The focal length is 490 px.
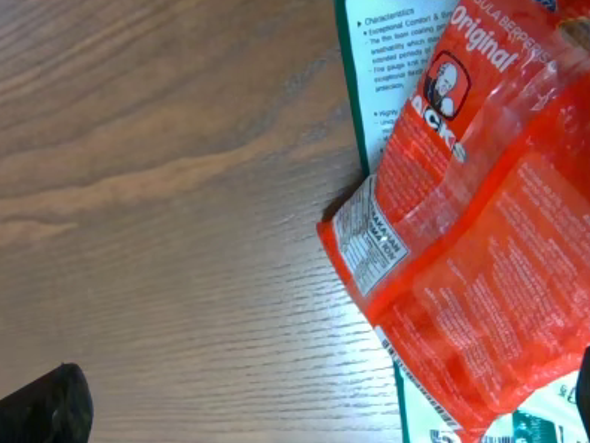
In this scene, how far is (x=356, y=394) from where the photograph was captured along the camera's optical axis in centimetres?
25.3

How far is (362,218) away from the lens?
171 millimetres

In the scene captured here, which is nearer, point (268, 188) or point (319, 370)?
point (268, 188)

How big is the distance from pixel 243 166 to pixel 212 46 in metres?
0.056

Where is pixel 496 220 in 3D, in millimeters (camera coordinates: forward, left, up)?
(125, -53, 0)

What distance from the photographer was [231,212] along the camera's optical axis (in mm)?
247

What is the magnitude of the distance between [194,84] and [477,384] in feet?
0.584

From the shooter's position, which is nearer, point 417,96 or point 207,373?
point 417,96

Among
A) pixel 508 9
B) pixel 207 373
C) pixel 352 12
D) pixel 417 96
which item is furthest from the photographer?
pixel 207 373

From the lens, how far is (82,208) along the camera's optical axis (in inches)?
11.20

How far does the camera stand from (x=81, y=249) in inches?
11.64

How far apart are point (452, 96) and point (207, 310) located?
189mm

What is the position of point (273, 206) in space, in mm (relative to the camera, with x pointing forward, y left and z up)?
(237, 10, 7)

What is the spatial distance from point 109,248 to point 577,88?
0.253 meters

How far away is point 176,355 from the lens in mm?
294

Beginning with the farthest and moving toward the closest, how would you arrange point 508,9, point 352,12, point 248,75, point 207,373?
1. point 207,373
2. point 248,75
3. point 352,12
4. point 508,9

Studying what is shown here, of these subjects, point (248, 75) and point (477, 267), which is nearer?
point (477, 267)

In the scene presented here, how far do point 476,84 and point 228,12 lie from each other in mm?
131

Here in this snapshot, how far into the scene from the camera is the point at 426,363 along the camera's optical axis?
155 millimetres

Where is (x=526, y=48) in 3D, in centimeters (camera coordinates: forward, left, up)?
(11.5, -5.7, 4.3)

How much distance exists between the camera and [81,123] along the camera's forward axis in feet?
0.870

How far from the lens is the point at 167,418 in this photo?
0.315 meters

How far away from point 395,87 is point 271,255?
10.4 cm
